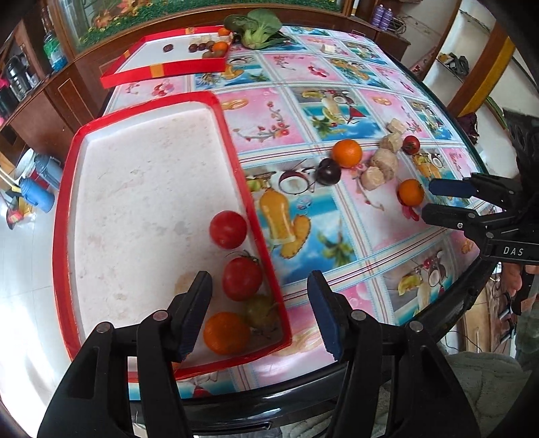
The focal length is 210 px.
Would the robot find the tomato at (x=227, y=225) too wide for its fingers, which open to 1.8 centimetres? Yes
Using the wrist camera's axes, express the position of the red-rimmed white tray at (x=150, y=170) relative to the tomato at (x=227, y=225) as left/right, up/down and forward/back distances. 9.4 centimetres left, 5.9 centimetres up and 3.8 centimetres forward
